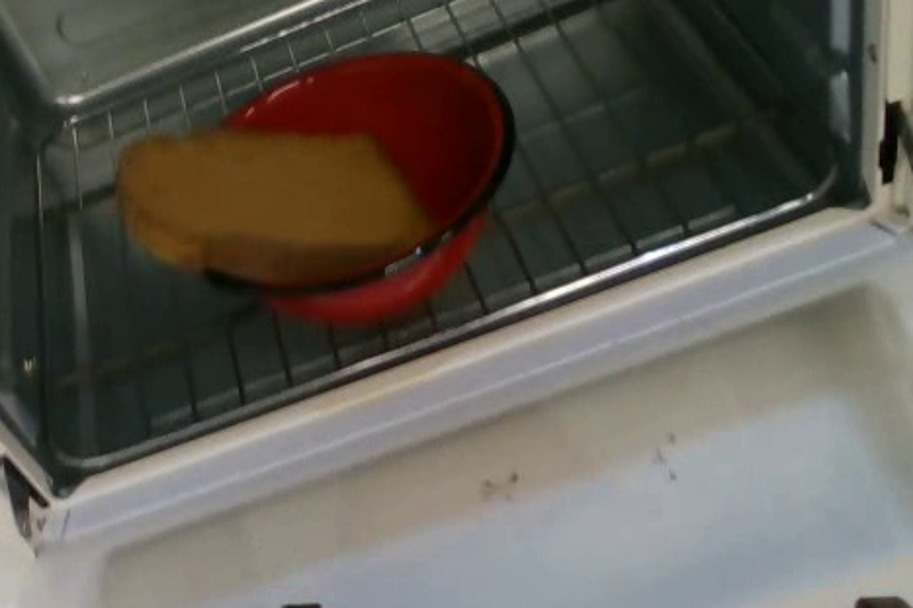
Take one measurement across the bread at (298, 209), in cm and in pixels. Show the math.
Real span ≈ 13.3 cm
Opposite edges: (121, 204), (425, 214)
Span in the image = √((425 - 121)² + (214 - 204)²) = 304 px
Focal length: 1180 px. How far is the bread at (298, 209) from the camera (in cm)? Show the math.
Distance from the camera = focal length · real span / span in the image = 1180 · 13.3 / 304 = 51.6 cm
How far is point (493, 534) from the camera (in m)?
0.513
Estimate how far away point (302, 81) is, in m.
0.566
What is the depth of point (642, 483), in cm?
50.6
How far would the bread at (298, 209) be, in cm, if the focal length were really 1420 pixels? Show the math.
Distance from the camera = focal length · real span / span in the image = 1420 · 13.3 / 304 = 62.1 cm
